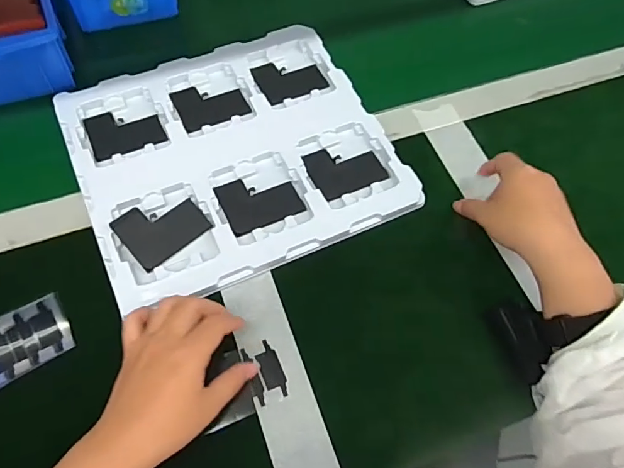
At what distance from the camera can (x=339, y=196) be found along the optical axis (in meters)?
0.474

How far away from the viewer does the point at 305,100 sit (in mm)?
523

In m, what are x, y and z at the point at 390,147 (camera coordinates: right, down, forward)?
(0.085, -0.095, 0.505)

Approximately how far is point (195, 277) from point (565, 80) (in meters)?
0.510

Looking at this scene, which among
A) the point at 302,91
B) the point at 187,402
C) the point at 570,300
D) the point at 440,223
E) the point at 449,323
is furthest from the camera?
the point at 302,91

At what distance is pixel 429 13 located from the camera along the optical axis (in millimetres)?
680

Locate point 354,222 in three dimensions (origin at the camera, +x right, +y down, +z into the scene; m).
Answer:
(0.041, -0.012, 0.456)

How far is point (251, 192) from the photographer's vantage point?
466 mm

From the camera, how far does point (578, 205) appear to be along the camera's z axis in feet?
1.757

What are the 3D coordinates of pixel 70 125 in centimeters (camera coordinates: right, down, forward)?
(-26.0, -11.7, 47.0)

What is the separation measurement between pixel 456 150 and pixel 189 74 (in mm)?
320

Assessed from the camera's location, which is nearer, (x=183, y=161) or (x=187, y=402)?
(x=187, y=402)

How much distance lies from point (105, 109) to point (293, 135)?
21.3cm

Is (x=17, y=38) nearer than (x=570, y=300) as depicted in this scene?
No

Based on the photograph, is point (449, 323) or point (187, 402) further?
point (449, 323)

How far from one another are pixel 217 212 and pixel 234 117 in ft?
0.402

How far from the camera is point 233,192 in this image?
46.3cm

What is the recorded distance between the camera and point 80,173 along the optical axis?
1.467 feet

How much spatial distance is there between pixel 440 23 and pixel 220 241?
481 mm

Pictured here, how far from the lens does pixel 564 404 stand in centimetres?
35.0

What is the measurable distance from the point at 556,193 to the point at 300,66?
12.27 inches

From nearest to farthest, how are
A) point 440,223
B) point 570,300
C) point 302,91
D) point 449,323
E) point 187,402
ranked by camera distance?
point 187,402, point 570,300, point 449,323, point 440,223, point 302,91

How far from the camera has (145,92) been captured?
0.504m
